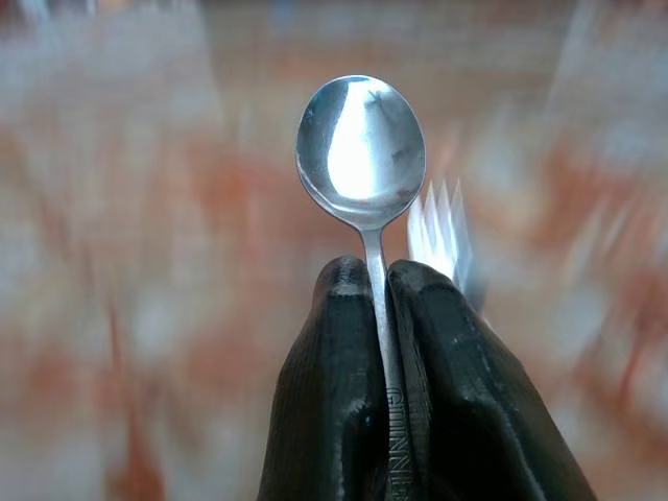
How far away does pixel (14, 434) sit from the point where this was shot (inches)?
approximately 4.2 inches
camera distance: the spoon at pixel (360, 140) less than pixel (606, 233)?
yes
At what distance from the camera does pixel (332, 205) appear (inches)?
approximately 3.5 inches
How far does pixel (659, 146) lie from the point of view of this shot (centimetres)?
approximately 22.2 centimetres
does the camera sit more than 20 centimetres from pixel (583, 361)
no
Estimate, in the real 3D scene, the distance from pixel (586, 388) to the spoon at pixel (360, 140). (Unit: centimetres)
approximately 9.0 centimetres
